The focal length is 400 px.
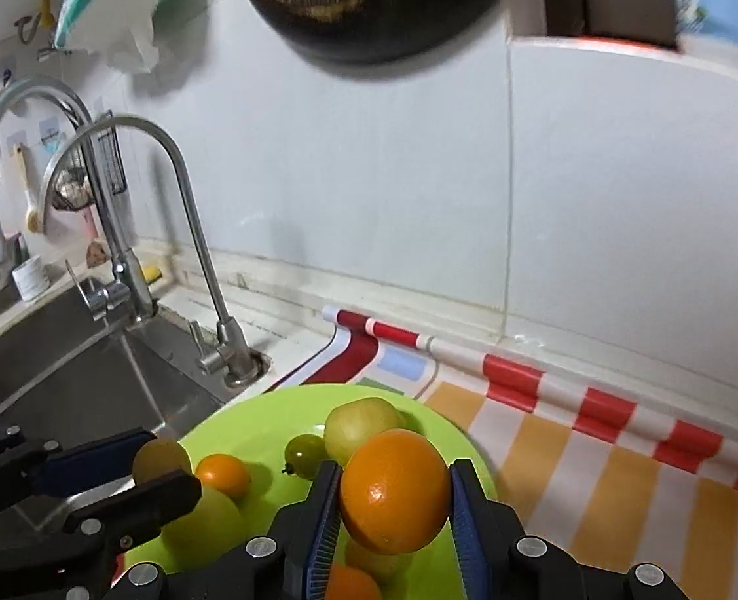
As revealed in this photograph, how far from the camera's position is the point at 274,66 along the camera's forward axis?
0.997 feet

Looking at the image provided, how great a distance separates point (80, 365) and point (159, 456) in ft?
1.485

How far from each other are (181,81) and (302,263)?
10.97 inches

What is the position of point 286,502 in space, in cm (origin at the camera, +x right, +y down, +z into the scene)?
(-5.2, 12.1, 22.0)

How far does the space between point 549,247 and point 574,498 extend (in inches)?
6.14

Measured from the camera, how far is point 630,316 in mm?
214

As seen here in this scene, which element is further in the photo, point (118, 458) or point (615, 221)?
point (615, 221)

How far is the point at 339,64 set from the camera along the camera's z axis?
0.265 metres

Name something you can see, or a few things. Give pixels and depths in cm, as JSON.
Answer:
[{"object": "orange", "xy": [393, 492], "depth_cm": 9.8}, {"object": "kiwi", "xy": [160, 460], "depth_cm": 13.3}, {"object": "checked cloth", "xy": [683, 502], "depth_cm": 17.2}]

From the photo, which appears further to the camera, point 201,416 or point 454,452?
point 201,416

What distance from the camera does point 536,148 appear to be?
0.212 metres

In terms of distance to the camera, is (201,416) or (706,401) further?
(201,416)

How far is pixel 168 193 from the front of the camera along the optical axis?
524 mm

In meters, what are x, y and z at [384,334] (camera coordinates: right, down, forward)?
(0.013, 0.027, 0.322)

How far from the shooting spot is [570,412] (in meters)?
0.245

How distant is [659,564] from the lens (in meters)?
0.142

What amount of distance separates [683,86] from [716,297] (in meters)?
0.121

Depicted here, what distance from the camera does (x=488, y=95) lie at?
0.705 feet
